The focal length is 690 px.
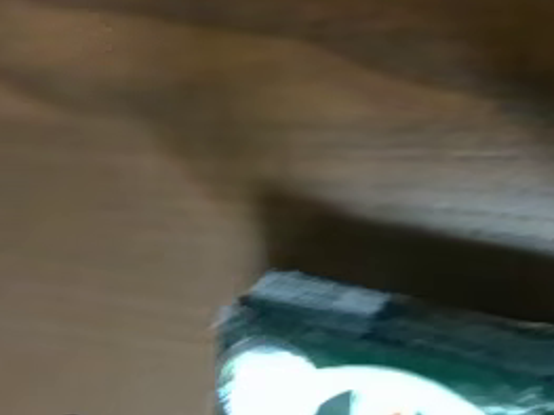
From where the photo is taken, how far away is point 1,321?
169 millimetres

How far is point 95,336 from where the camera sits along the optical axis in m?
0.161

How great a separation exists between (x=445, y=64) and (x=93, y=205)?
0.259ft

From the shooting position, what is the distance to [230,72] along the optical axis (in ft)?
0.435

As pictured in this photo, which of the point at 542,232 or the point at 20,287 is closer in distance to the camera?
the point at 542,232

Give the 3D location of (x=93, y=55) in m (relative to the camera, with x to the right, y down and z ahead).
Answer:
(-0.034, -0.029, 0.143)

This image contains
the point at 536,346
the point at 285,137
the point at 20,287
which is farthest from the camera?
the point at 20,287

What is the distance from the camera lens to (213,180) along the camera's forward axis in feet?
0.460

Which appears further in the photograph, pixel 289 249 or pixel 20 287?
pixel 20 287

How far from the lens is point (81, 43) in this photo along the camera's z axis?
5.64 inches

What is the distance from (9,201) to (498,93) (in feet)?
0.346

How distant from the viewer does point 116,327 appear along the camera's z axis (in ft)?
0.519

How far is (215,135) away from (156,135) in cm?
1.3

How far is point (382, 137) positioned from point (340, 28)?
21 millimetres

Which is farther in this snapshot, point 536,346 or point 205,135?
point 205,135

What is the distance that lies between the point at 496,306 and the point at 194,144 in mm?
66

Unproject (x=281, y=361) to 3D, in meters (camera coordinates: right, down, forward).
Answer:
(0.001, 0.025, 0.115)

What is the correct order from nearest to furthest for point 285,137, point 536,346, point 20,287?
point 536,346
point 285,137
point 20,287

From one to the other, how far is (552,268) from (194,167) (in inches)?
2.83

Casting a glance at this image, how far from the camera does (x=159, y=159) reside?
0.144m

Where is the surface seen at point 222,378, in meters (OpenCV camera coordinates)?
(-0.009, 0.029, 0.122)

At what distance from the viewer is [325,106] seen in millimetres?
127

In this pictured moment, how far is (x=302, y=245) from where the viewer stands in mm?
137
